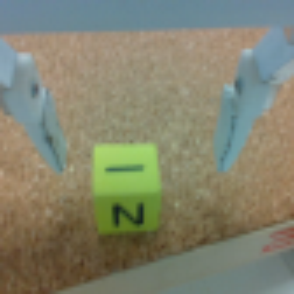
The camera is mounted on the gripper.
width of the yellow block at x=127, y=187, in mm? Approximately 32 millimetres.
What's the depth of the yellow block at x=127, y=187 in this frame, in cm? Approximately 18.6 centimetres.
